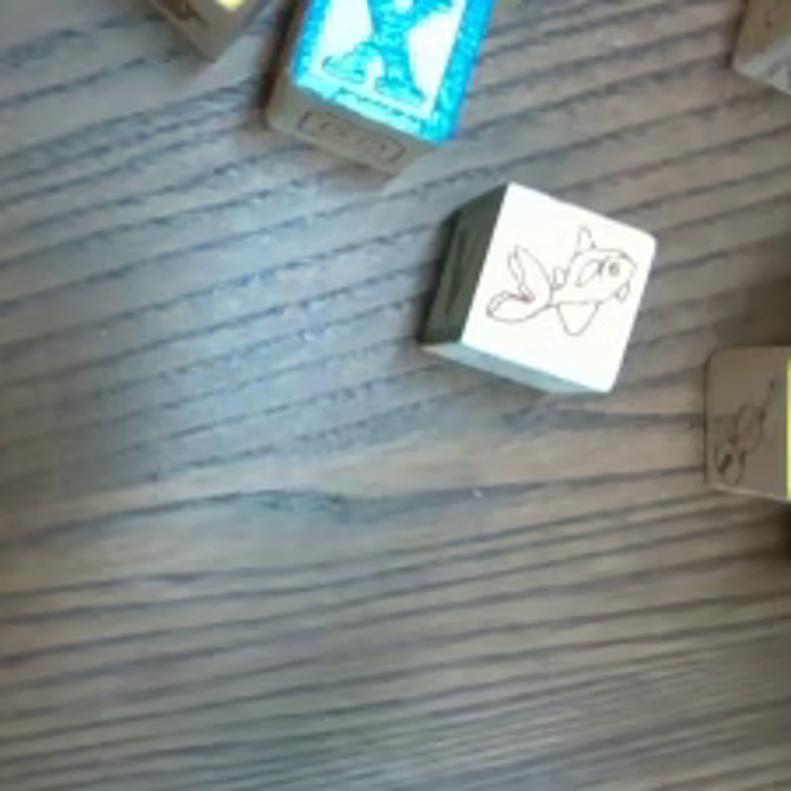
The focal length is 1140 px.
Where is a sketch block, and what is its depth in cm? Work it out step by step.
Location: (547, 267)
Edge pixels: (511, 380), (564, 206)
Size in pixels = √((564 − 511)² + (380 − 206)²) = 182 px
Real size ≈ 3.2 cm
Distance = focal length × real size ÷ size in pixels = 1140 × 3.2 ÷ 182 = 20.0 cm
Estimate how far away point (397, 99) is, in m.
0.20
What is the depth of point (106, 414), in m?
0.22
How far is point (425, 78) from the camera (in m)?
0.20
